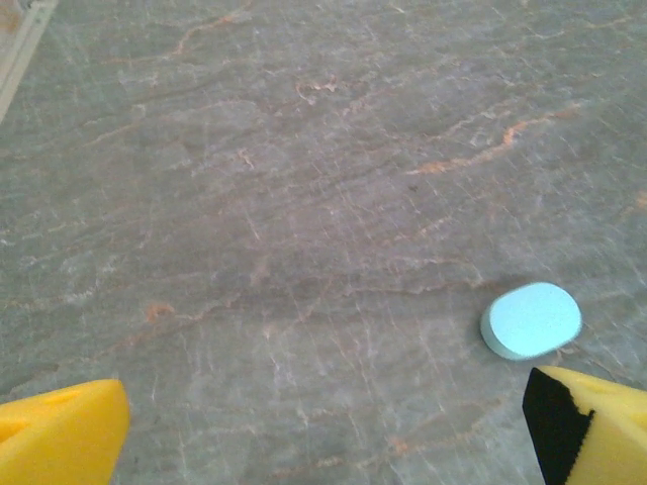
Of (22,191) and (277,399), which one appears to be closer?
(277,399)

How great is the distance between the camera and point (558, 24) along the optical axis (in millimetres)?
408

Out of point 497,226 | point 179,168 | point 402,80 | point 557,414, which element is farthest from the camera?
point 402,80

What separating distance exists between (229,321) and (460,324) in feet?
0.513

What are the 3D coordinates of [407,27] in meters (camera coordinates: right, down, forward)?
(0.092, -0.222, 0.407)

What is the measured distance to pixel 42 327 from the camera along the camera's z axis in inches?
10.63

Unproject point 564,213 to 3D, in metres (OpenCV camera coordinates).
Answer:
(0.191, -0.023, 0.307)

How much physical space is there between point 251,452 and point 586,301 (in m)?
0.246

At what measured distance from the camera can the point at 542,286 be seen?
25.5 cm

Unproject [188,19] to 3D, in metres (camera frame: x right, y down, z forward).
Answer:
(-0.137, -0.236, 0.416)

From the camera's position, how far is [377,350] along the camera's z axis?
0.262 metres

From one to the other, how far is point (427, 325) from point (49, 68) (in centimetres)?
42.3

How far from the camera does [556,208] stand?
1.013 ft

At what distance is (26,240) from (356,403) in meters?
0.272

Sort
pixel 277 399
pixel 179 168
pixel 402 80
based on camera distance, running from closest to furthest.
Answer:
pixel 277 399 → pixel 179 168 → pixel 402 80

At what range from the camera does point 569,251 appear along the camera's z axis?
292 mm

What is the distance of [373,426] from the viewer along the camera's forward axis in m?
0.241

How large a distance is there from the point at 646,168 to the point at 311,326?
0.305 metres

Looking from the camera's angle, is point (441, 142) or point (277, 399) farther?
point (441, 142)

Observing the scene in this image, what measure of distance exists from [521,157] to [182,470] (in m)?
0.339

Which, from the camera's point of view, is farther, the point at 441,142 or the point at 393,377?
the point at 441,142

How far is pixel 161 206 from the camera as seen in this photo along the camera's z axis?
31.3cm

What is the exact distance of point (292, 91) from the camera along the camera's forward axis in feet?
1.205
